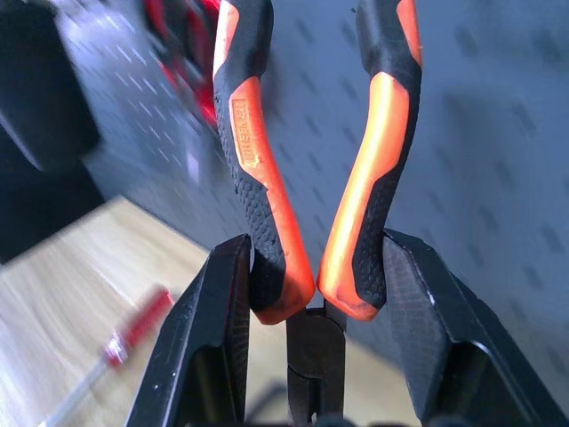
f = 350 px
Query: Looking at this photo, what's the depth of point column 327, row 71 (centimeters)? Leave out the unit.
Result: 17.4
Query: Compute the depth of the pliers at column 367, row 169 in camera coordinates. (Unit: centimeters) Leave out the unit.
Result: 8.5
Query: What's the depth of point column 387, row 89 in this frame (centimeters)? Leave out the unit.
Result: 8.5
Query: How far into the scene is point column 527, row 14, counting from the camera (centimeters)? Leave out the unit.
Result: 11.7
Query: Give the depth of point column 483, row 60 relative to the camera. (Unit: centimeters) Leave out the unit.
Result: 13.2
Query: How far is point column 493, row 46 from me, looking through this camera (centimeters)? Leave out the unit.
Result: 12.8
